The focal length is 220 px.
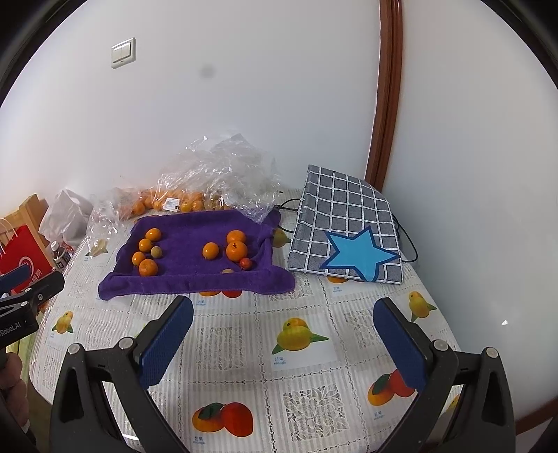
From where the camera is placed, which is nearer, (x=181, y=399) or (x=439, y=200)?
(x=181, y=399)

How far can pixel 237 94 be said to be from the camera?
50.2 cm

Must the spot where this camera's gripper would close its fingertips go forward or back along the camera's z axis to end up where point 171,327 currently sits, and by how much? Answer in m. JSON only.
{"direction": "back", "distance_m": 0.047}

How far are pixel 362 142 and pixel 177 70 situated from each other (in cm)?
62.4

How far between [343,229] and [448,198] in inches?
10.84

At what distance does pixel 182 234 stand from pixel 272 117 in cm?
41.0

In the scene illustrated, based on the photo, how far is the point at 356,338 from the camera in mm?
302

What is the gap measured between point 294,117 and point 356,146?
22.8cm

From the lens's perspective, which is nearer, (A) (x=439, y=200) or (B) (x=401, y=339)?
(B) (x=401, y=339)

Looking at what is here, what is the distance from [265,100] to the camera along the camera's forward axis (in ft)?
1.726

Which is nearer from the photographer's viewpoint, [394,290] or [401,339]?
[401,339]

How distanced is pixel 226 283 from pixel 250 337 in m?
0.106

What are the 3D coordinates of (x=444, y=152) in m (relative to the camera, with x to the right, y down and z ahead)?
(0.384, -0.201, 0.375)

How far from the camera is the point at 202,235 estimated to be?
483 millimetres

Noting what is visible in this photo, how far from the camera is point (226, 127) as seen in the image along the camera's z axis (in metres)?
0.557

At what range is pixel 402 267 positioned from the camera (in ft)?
1.396

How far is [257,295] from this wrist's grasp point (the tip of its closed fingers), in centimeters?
25.4

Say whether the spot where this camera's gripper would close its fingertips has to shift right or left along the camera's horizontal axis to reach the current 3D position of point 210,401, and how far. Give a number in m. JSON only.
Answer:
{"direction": "left", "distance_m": 0.100}

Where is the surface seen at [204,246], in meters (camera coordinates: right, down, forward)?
(-0.160, 0.020, 0.419)

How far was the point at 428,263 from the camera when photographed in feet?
1.568

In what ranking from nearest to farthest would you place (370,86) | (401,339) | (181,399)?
1. (401,339)
2. (181,399)
3. (370,86)

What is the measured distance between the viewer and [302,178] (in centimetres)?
69.8

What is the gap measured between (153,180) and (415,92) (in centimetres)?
84.8

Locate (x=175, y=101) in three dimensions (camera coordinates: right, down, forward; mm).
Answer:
(-311, -393, 475)

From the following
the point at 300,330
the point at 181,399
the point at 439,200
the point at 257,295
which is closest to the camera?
the point at 181,399

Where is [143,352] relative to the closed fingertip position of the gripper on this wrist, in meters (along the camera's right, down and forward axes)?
(-0.053, 0.007, -0.070)

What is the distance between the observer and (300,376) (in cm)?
25.7
